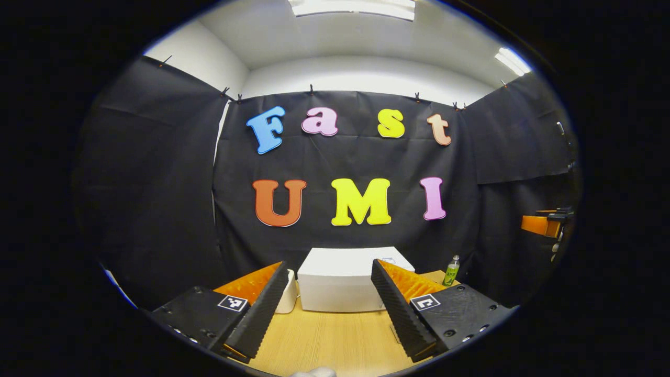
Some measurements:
Q: whats closer to the camera pixel <419, 190> or pixel <404, 276>
A: pixel <404, 276>
Q: What's the camera depth reading for pixel <357, 210>? Use cm. Leave out the unit.
A: 90.2
Q: If I drew a straight line from pixel <298, 246> to pixel <419, 190>, how long would it be? Use cm. Leave out the unit.
A: 78.7
